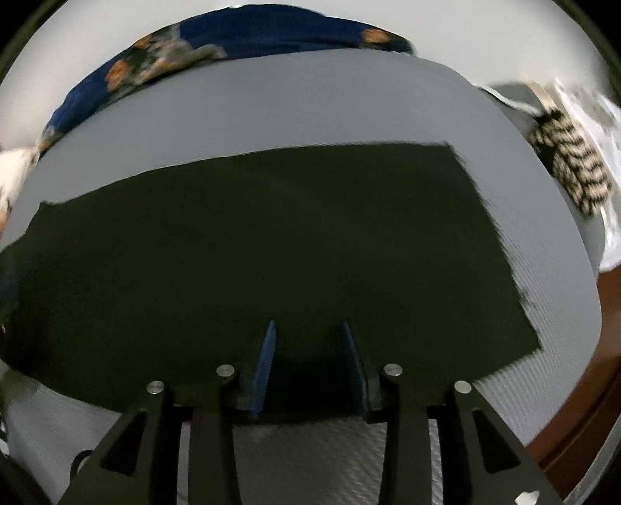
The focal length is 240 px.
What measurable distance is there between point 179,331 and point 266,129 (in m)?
0.20

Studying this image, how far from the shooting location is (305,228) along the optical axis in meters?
0.16

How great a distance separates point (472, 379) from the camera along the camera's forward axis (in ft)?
0.41

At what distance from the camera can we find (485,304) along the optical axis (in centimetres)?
14.1

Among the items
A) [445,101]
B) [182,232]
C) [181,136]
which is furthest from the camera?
[445,101]

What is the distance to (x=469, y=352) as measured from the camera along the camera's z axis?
130mm

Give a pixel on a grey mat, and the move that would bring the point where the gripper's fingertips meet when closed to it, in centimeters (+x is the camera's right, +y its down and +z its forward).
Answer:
[271,108], offset (-4.5, -21.4, 10.3)

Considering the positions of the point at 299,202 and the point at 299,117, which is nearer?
the point at 299,202

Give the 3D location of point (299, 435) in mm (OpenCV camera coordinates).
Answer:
(-6, 105, 120)

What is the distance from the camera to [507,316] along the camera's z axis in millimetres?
137

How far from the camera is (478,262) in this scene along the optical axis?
15.5 cm

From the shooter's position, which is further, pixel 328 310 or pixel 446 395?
pixel 328 310

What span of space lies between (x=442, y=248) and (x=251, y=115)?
9.31 inches

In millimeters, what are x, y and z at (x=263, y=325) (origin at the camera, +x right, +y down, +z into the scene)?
(-28, 38, 141)

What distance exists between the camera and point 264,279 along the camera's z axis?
15.0 centimetres

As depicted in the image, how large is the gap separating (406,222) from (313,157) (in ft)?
0.31

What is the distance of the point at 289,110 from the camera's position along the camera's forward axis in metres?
0.23

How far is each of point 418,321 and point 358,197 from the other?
9.9 cm
